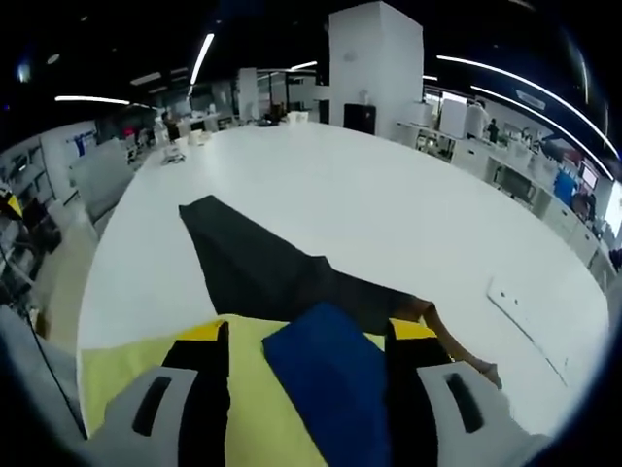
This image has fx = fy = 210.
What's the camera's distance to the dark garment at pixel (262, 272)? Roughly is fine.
I'd say 249 millimeters.
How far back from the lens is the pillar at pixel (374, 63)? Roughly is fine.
Its depth is about 1789 millimeters.
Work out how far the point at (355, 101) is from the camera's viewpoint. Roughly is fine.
Estimated at 2327 millimeters.
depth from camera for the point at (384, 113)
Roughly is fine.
That's 2091 millimeters.
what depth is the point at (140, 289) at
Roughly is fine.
I'd say 218 millimeters.
